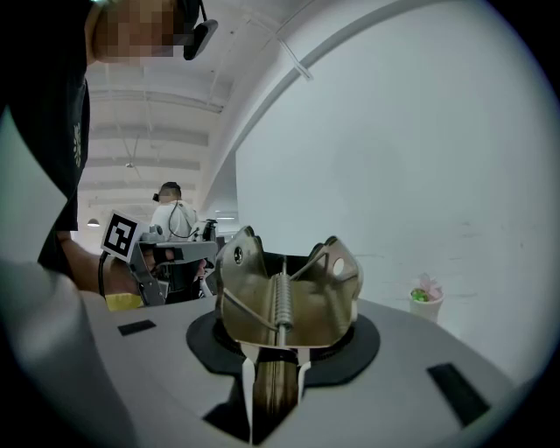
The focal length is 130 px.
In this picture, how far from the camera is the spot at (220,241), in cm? Roughly 209.3 cm.
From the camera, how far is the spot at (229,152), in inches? I'd say 51.7 in.
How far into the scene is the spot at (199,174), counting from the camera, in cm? 396.6 cm, roughly.
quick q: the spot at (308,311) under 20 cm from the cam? Yes.
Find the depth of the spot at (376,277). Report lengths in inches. Depth: 13.9 in.
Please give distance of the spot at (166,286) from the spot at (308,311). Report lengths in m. Just about 0.219 m.
